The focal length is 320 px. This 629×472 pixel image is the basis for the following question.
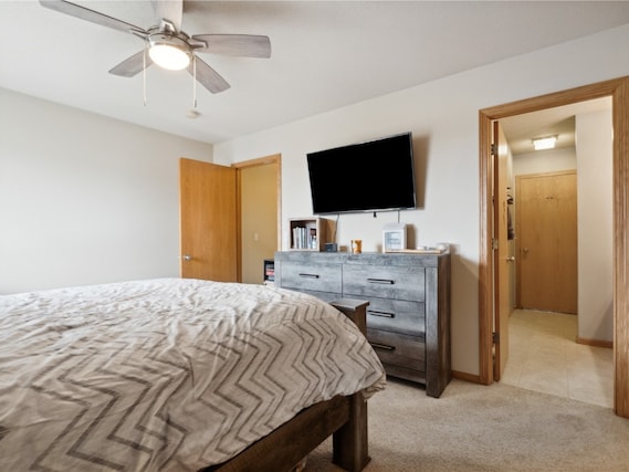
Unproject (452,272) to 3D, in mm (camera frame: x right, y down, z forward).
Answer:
(1126, 298, 2632)

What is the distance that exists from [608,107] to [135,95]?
15.3 feet

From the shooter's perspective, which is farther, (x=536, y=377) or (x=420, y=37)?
(x=536, y=377)

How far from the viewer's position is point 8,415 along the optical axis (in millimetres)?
587

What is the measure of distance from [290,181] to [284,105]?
2.72 ft

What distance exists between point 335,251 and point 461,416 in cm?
163

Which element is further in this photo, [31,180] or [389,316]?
[31,180]

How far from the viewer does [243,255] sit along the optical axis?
16.6 feet

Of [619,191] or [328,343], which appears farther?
[619,191]

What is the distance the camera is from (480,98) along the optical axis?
2537 millimetres

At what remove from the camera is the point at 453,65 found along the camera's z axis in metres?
2.50

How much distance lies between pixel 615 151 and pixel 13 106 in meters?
4.71

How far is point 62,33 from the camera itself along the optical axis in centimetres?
203

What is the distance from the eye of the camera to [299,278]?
296 cm

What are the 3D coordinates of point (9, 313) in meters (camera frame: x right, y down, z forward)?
(-1.15, 0.29, 1.19)

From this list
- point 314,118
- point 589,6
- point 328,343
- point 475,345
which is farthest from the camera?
point 314,118

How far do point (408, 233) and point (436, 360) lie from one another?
3.52 feet

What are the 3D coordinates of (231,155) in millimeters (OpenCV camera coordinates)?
(-1124, -1092, 4310)

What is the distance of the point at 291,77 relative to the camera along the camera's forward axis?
8.71 feet

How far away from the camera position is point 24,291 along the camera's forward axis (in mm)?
2858

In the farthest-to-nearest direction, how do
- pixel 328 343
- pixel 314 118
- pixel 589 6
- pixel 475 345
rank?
1. pixel 314 118
2. pixel 475 345
3. pixel 589 6
4. pixel 328 343

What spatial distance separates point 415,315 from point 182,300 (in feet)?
5.33

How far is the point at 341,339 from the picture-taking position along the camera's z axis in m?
1.39
